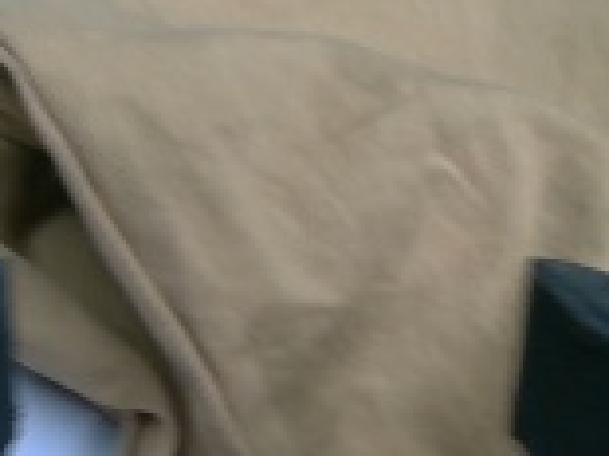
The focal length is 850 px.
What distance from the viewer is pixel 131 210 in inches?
4.47

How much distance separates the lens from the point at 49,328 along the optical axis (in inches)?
4.66

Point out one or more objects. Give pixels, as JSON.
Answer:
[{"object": "garment", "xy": [398, 229]}]

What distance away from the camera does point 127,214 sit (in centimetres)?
11.3

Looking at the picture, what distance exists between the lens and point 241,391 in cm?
11.1

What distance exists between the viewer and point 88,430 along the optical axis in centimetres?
12.7

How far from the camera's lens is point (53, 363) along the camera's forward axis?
11.8cm

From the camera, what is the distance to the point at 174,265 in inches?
4.46

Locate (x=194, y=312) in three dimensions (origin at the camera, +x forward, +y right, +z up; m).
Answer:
(0.112, -0.015, -0.011)

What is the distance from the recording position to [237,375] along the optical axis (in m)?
0.111
